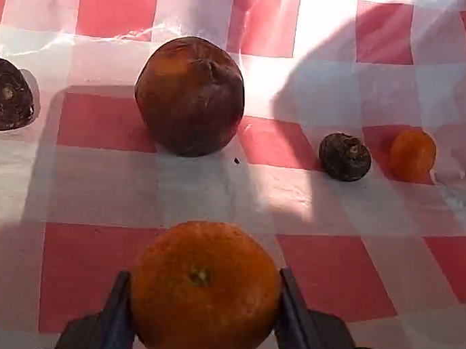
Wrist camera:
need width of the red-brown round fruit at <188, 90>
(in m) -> It's about 0.060m across.
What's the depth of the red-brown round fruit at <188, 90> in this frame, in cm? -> Approximately 21.0cm.
